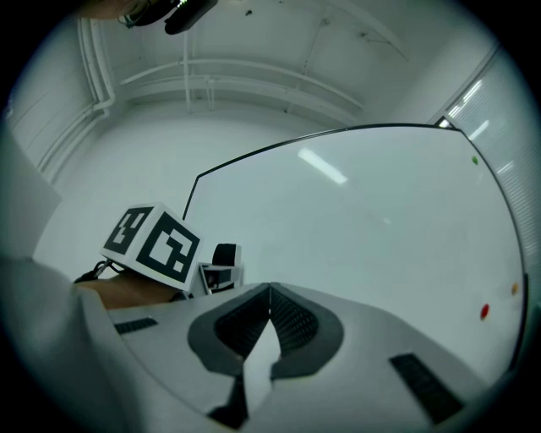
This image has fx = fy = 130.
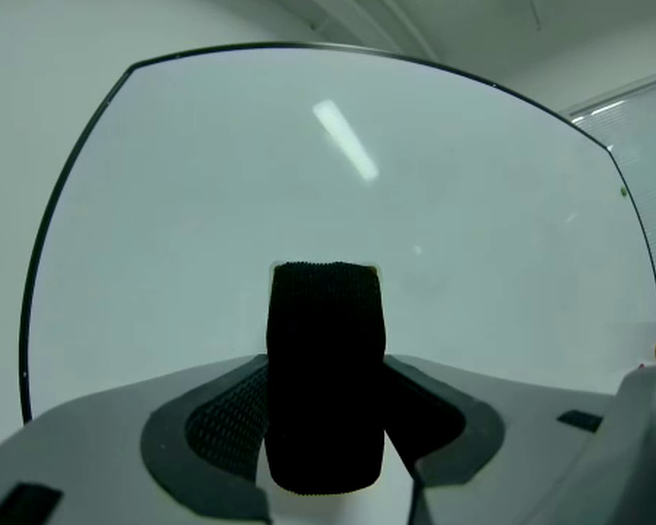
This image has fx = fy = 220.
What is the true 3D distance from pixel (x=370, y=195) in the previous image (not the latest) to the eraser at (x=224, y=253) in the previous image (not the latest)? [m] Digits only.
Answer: 0.323
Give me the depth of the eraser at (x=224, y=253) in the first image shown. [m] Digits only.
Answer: 0.239
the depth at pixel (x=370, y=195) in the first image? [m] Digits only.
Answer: 0.227
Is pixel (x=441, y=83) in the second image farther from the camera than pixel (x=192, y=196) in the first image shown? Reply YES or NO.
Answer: NO
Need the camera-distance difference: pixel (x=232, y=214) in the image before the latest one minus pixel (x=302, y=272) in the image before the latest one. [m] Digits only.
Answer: 0.124
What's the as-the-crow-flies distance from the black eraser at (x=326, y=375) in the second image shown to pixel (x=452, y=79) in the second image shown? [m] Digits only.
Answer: 0.415
